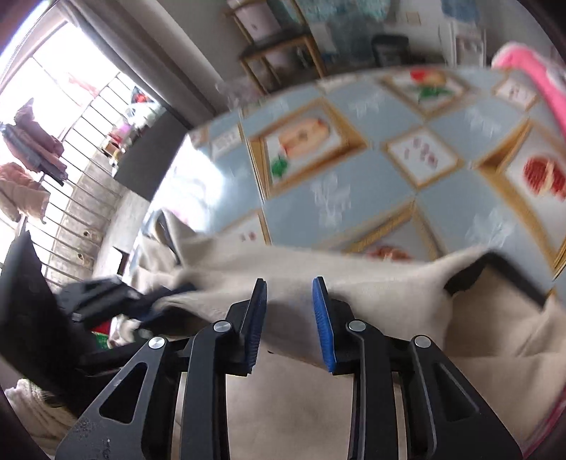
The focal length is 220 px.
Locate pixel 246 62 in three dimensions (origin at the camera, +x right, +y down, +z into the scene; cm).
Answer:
(-21.5, -86.2, 84.4)

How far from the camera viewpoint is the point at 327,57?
1.181 meters

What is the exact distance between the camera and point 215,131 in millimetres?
369

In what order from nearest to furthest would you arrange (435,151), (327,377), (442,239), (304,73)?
1. (327,377)
2. (442,239)
3. (435,151)
4. (304,73)

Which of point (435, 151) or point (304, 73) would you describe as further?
point (304, 73)

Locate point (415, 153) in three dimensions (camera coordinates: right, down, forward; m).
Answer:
(0.127, -0.080, 0.181)

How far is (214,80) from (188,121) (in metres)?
0.353

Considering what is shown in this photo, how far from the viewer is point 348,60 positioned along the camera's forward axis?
1099 millimetres

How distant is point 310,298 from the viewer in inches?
4.96

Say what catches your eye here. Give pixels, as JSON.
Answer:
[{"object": "barred window", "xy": [70, 148]}]

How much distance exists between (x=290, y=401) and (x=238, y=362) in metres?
0.100

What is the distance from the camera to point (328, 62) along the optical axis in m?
1.210

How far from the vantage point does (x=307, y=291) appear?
0.130m

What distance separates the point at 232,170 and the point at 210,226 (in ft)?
0.283

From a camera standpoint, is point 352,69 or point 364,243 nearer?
point 364,243

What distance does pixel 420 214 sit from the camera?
158 mm

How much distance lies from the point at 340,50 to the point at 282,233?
153.8 centimetres

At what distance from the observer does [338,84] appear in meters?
0.274
